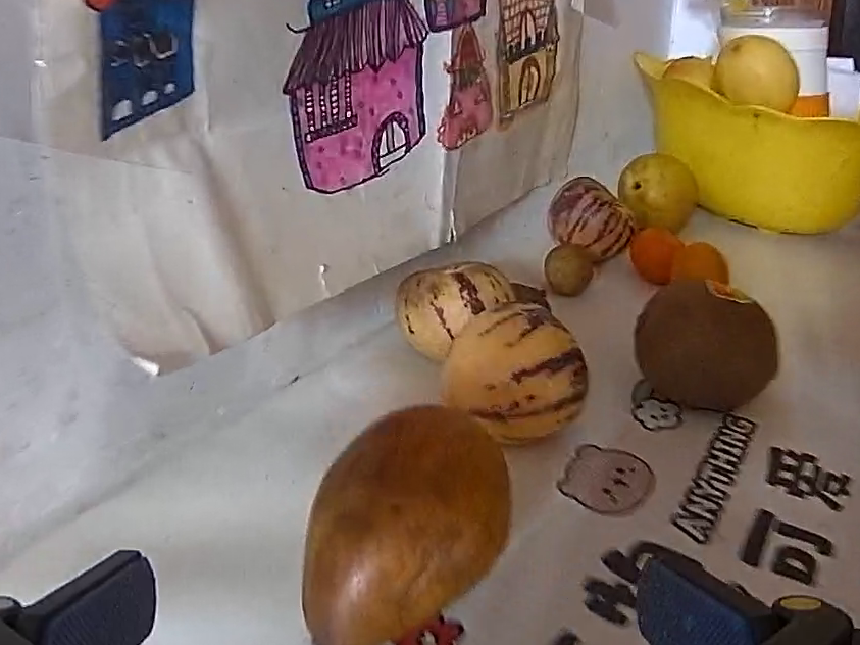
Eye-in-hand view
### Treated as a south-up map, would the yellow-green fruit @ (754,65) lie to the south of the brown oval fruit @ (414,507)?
Yes

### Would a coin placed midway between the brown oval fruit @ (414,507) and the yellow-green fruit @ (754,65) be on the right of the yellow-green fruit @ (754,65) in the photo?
No

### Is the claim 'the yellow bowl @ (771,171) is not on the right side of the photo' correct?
No

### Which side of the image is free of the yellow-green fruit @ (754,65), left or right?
Left

